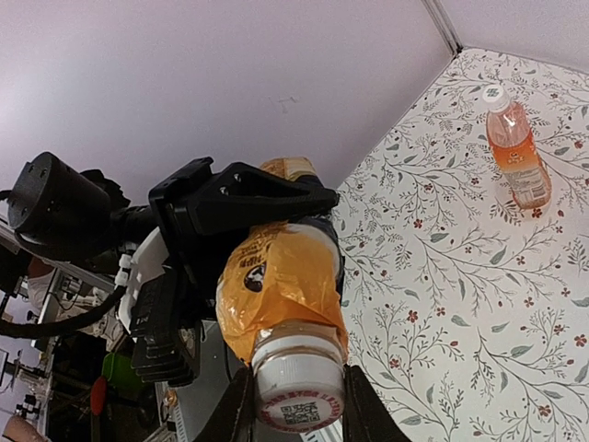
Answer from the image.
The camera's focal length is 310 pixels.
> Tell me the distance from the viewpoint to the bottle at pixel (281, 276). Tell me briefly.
In camera coordinates, the bottle at pixel (281, 276) has a depth of 10.4cm.
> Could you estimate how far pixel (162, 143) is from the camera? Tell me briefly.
From the lens, pixel (162, 143) is about 56.8cm away.
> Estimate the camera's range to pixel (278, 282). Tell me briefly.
Measured from the camera, pixel (278, 282) is 10.3cm away.
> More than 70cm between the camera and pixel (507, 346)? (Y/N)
N
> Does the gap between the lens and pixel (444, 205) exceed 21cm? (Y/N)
Y
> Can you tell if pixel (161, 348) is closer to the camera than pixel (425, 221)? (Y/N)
Y
